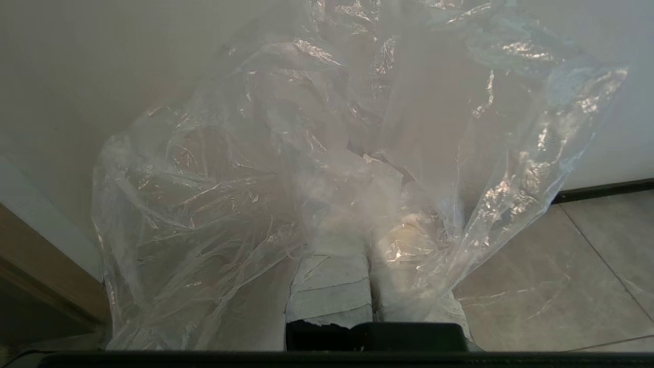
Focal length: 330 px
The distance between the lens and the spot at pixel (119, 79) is 0.50m.
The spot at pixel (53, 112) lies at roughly 0.52m from the camera.
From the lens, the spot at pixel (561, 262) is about 0.79m away.
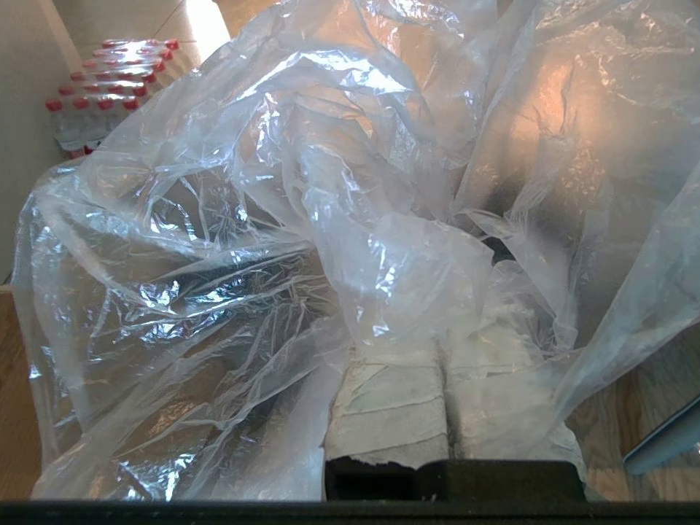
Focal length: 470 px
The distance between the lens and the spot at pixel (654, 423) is 0.72m.
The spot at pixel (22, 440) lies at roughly 0.79m from the camera.
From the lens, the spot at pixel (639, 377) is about 0.77m away.
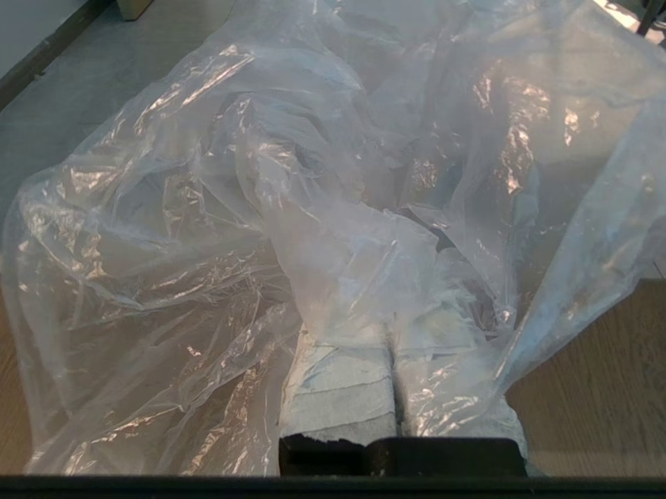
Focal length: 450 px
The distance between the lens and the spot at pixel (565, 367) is 0.79m.
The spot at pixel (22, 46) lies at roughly 1.53m from the camera.
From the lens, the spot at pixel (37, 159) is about 1.24m away.
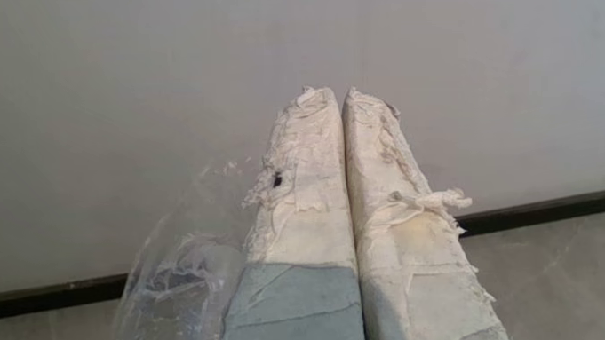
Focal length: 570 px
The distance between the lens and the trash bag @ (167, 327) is 0.57m.
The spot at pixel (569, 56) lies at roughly 0.73m from the camera.
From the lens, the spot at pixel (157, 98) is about 0.64m away.
